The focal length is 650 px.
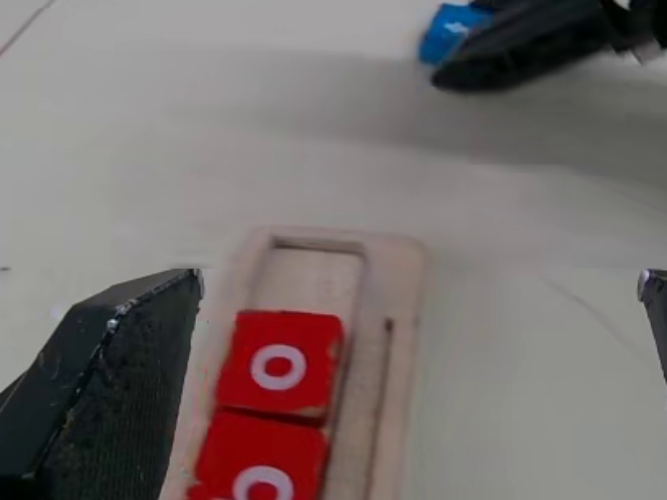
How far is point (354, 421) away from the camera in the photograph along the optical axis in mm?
172

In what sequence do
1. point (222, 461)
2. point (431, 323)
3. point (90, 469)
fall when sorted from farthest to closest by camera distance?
point (431, 323), point (222, 461), point (90, 469)

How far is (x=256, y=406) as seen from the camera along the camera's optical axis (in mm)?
169

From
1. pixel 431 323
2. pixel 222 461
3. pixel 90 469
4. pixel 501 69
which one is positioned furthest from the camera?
pixel 501 69

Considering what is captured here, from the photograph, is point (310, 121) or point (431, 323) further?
point (310, 121)

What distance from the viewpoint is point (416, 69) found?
26.1cm

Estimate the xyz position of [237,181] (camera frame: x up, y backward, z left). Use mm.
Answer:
(24, -231, 34)

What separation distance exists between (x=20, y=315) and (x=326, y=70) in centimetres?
14.6

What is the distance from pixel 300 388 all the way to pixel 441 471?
42 millimetres

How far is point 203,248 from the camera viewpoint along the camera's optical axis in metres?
0.216

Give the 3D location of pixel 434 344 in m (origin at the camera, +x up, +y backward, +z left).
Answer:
(-0.028, -0.187, -0.030)

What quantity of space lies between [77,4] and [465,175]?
0.207m

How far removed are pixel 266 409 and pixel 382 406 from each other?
3.1 centimetres

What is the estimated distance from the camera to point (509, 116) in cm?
24.1

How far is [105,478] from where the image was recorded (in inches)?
2.73

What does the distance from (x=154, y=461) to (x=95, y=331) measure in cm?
2.1

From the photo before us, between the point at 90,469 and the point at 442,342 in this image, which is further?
the point at 442,342

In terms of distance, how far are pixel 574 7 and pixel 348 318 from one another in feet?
0.424

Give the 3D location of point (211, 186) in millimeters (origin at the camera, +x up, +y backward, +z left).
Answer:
(22, -230, 43)

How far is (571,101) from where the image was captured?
24.3cm

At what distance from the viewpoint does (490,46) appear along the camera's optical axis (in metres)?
0.240

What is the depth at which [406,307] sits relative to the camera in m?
0.193
